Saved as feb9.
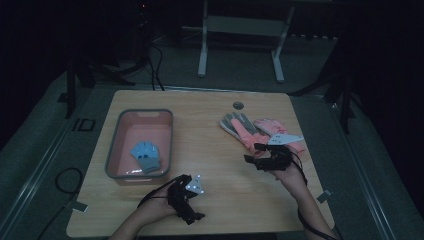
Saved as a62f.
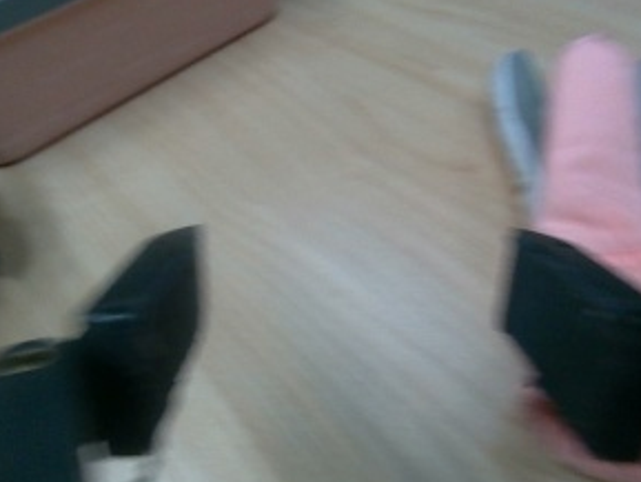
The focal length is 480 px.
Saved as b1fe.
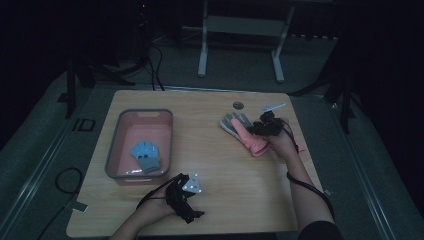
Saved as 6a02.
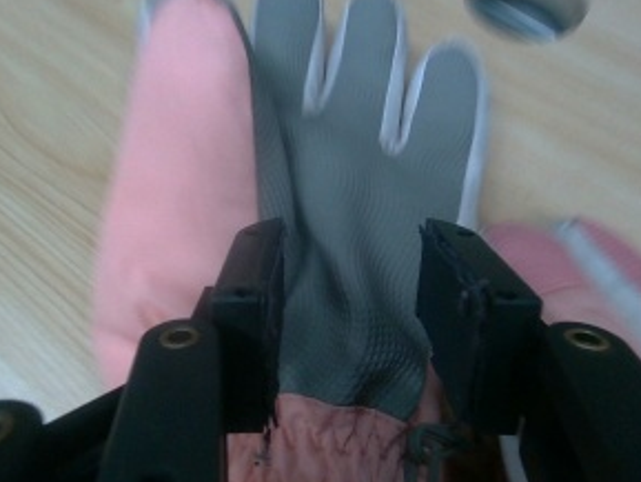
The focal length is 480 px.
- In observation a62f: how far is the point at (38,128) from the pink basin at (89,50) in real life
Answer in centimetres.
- 5.7 cm
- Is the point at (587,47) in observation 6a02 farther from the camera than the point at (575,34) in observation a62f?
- No
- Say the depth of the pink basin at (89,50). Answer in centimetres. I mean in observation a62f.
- 28.3 cm
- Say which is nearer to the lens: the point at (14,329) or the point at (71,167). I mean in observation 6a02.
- The point at (14,329)
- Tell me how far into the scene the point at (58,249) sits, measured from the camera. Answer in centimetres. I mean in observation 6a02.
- 15.7 cm
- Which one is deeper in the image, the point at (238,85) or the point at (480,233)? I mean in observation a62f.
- The point at (238,85)
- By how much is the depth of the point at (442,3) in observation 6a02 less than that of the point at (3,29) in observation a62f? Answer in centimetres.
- 4.1 cm
